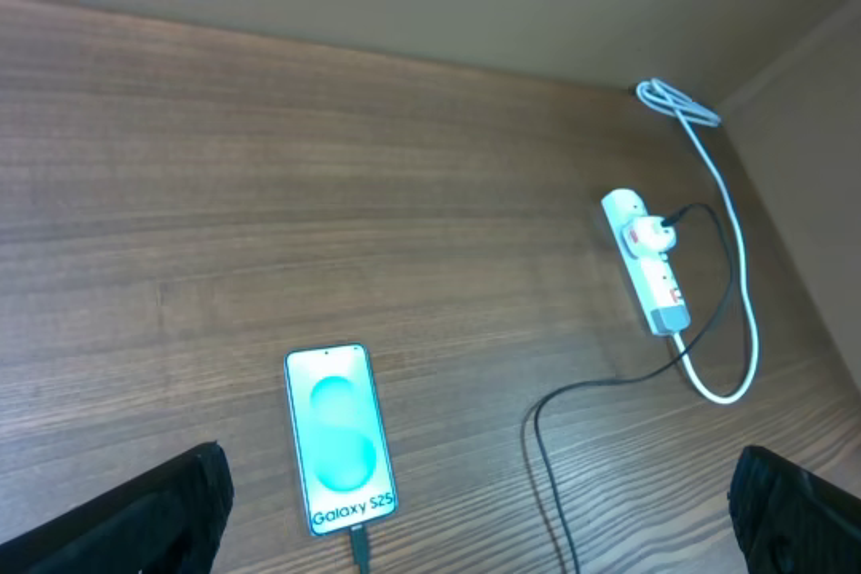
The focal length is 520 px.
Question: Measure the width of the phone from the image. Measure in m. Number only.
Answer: 0.070

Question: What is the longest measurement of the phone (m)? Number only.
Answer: 0.144

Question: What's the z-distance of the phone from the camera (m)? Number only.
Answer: 0.410

